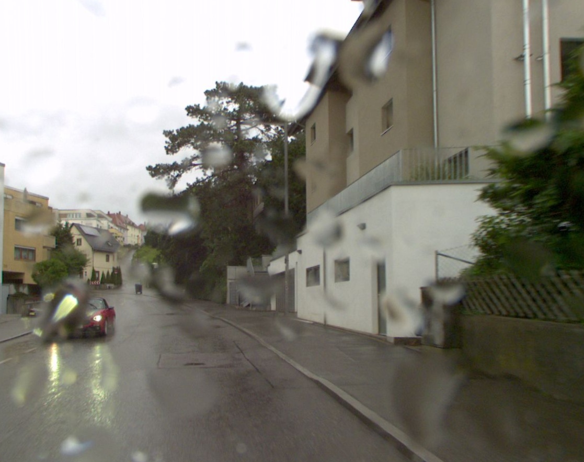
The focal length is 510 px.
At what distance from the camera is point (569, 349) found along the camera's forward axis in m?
6.27

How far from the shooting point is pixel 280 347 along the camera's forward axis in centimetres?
1194

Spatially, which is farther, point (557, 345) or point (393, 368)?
point (393, 368)

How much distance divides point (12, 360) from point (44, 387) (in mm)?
3353

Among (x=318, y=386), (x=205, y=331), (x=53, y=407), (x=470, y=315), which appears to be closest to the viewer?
(x=53, y=407)

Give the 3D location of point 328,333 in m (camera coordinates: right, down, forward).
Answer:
(0.93, 2.94, 14.83)

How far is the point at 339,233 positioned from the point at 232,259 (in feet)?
81.3

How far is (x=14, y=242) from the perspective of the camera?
145 feet

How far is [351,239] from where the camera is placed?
1571 cm

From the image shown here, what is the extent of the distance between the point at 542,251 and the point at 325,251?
37.4 feet

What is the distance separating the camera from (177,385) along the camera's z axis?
24.4ft

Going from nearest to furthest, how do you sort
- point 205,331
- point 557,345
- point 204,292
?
point 557,345, point 205,331, point 204,292

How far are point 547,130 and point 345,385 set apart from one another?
12.8 feet

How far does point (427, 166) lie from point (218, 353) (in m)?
8.94

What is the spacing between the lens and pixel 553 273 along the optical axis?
6622 millimetres

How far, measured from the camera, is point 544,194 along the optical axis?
6.55 m

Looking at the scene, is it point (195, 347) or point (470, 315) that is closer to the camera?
point (470, 315)

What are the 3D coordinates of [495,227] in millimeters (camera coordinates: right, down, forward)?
(2958, 0, 8409)

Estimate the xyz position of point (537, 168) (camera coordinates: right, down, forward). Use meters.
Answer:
(2.91, -0.72, 7.02)

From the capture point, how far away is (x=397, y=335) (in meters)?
12.6

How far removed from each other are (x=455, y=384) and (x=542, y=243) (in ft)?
7.70

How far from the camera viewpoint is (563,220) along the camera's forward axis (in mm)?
6939

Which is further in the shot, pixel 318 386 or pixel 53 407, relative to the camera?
pixel 318 386
